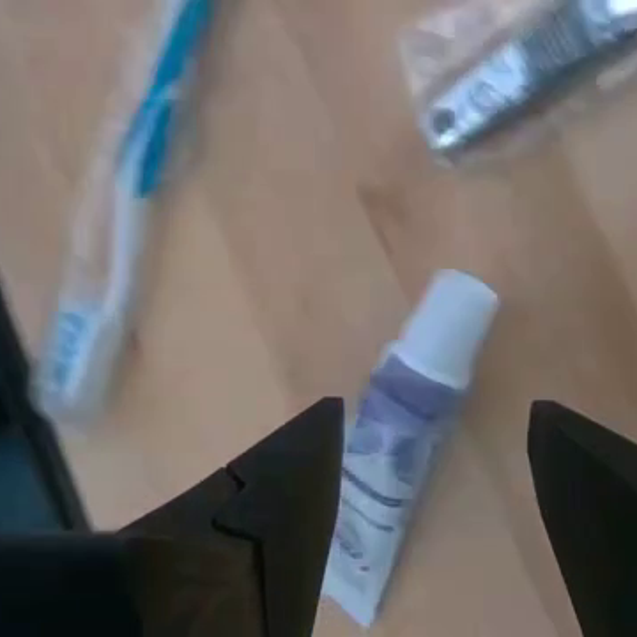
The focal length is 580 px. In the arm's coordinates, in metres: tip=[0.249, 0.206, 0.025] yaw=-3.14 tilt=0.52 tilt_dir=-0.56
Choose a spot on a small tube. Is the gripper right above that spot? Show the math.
Small tube: at (399, 439)
Spot straight below the gripper: (497, 386)
Error right in the picture ≈ -0.018 m
Error up in the picture ≈ -0.010 m
Picture right, in the arm's axes = (cos(yaw), sin(yaw)) = (cos(-3.14), sin(-3.14)) = (-1.000, -0.002)
Picture up, in the arm's axes = (-sin(yaw), cos(yaw)) = (0.002, -1.000)
Move = error right · picture right + error up · picture up = -0.018 · (-1.000, -0.002) + (-0.010) · (0.002, -1.000) = (0.018, 0.010) m
Goal = tip + move = (0.249, 0.206) + (0.018, 0.010) = (0.267, 0.216) m
Distance to move = √(0.018² + 0.010²) = 0.021 m
Lined up (within 0.02 m)? 0.021 ≥ 0.02, so no
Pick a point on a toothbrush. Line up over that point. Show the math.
Toothbrush: at (156, 133)
Spot straight below the gripper: (497, 386)
Error right in the picture ≈ -0.100 m
Error up in the picture ≈ 0.068 m
Picture right, in the arm's axes = (cos(yaw), sin(yaw)) = (cos(-3.14), sin(-3.14)) = (-1.000, -0.002)
Picture up, in the arm's axes = (-sin(yaw), cos(yaw)) = (0.002, -1.000)
Move = error right · picture right + error up · picture up = -0.100 · (-1.000, -0.002) + 0.068 · (0.002, -1.000) = (0.100, -0.068) m
Goal = tip + move = (0.249, 0.206) + (0.100, -0.068) = (0.349, 0.138) m
Distance to move = √(0.100² + (-0.068)²) = 0.121 m
Lined up before moving (within 0.02 m)? 0.121 ≥ 0.02, so no
